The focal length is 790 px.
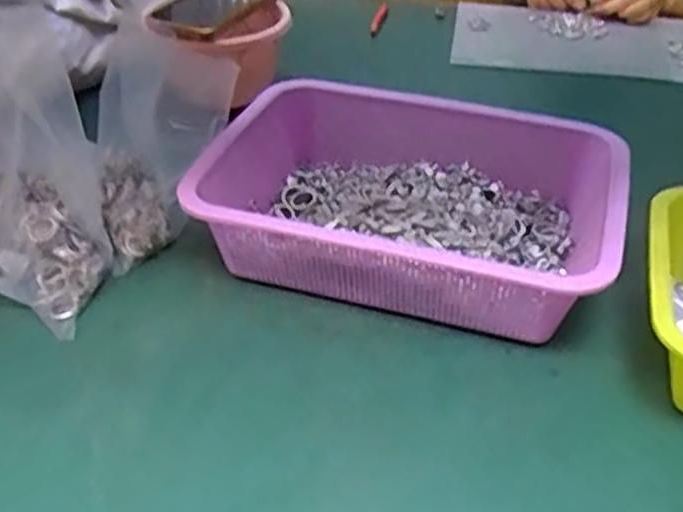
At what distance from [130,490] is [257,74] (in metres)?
0.441

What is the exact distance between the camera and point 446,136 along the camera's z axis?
697 millimetres

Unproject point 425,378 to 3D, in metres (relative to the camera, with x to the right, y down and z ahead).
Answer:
(0.054, 0.079, 0.513)

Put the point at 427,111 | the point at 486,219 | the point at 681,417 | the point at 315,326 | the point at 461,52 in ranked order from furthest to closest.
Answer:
the point at 461,52, the point at 427,111, the point at 486,219, the point at 315,326, the point at 681,417

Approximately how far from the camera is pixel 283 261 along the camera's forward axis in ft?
1.858

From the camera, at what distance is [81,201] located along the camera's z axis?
61.0cm

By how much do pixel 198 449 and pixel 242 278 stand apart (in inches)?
6.20

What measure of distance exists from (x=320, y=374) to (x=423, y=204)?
17.5 centimetres

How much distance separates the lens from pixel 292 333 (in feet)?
1.790

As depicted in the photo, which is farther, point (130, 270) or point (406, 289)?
point (130, 270)

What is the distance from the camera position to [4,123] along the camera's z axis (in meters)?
0.568

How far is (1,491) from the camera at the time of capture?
0.447m

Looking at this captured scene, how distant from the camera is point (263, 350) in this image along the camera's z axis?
525 mm

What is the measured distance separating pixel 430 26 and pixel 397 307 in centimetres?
55.2

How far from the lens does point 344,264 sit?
53.9cm

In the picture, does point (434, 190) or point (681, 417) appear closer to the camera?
point (681, 417)

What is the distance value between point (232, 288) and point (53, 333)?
129mm

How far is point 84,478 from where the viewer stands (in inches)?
18.08

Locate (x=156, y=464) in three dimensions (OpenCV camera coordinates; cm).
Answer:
(-10.8, 12.1, 45.9)

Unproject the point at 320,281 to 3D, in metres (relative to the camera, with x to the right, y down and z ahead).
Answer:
(-0.015, 0.018, 0.562)

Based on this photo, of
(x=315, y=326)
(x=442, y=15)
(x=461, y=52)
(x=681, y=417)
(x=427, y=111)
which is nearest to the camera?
(x=681, y=417)

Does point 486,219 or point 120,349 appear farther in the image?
point 486,219

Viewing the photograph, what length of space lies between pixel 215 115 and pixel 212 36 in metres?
0.161
